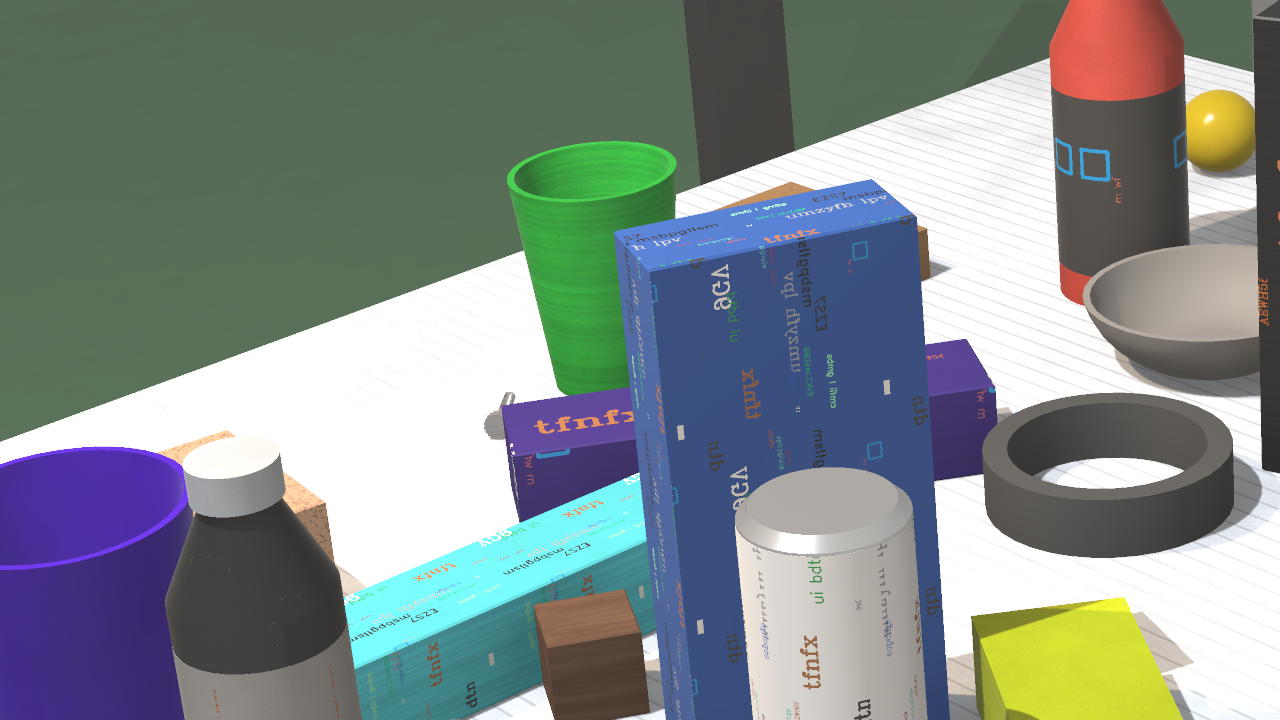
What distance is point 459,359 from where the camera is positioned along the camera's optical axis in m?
1.400

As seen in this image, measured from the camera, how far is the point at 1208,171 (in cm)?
151.6

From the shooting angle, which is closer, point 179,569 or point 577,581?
point 179,569

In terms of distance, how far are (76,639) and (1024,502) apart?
0.365 m

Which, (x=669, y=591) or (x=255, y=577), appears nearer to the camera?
(x=255, y=577)

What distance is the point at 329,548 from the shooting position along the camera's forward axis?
1.169 m

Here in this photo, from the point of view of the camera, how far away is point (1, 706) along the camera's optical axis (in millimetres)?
1037

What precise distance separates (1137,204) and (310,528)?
0.410m

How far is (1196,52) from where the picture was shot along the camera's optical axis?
358.7 cm

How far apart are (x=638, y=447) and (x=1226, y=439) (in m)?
0.282

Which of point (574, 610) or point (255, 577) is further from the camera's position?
point (574, 610)

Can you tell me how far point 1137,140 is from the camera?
134.7cm

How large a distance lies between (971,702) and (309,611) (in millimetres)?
249

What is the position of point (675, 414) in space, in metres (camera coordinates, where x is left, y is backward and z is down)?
(-0.011, -0.984, 0.017)

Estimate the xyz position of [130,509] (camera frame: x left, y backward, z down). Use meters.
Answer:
(0.175, -1.083, 0.051)

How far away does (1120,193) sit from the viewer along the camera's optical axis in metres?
1.357

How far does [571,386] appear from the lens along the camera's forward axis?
134.7 cm

